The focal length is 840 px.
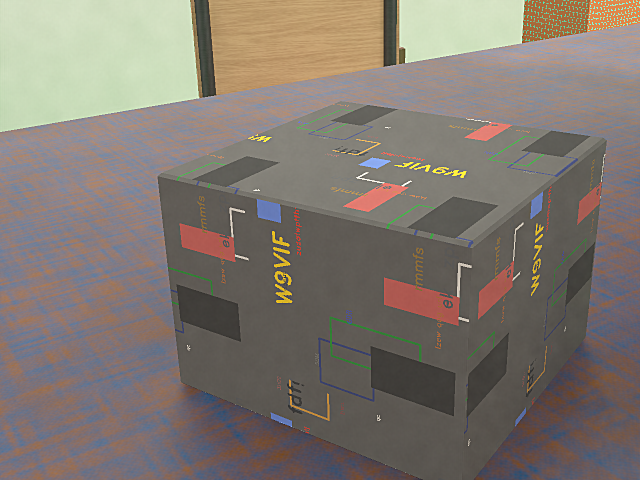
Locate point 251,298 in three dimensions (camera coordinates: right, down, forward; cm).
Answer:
(-1.7, 1.4, 20.4)

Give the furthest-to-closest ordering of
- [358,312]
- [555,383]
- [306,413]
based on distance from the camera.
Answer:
[555,383]
[306,413]
[358,312]

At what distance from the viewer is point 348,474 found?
0.196 meters

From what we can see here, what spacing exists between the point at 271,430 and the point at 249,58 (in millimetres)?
1544

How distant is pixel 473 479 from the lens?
0.629 ft

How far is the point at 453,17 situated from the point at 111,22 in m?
1.444

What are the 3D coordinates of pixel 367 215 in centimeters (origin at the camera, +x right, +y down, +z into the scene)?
(1.0, -0.5, 17.8)

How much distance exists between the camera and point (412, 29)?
11.948 ft

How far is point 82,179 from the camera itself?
0.396m

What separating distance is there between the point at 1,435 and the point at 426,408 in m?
0.109

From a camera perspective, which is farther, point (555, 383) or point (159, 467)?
point (555, 383)

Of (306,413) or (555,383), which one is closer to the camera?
(306,413)

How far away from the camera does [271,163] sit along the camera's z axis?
212 mm

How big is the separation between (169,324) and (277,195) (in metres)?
0.090

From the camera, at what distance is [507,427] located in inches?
8.04

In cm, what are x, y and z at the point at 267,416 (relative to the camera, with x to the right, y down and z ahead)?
(-1.3, 4.5, 21.6)

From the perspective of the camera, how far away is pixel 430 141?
225mm

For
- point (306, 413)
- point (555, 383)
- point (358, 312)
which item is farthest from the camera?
point (555, 383)

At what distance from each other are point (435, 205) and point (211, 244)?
5.7cm

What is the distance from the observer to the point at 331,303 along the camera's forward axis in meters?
0.190

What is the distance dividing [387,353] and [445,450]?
25 millimetres

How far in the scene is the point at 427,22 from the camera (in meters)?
3.645
